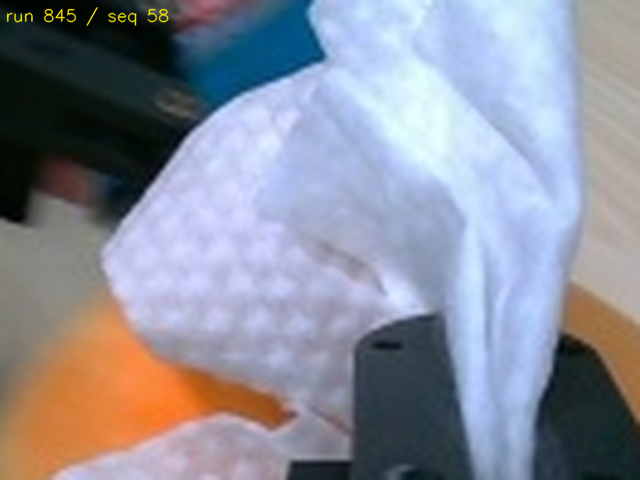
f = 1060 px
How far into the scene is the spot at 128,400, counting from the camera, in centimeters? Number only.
13.1

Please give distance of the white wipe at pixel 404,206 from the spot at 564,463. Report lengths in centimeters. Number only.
3.8

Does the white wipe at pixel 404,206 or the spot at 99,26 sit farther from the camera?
spot at 99,26

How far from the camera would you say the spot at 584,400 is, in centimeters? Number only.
8.7

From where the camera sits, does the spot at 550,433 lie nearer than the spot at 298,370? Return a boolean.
true

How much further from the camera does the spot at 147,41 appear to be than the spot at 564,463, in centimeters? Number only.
14.0

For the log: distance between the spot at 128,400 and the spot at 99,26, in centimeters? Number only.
10.8

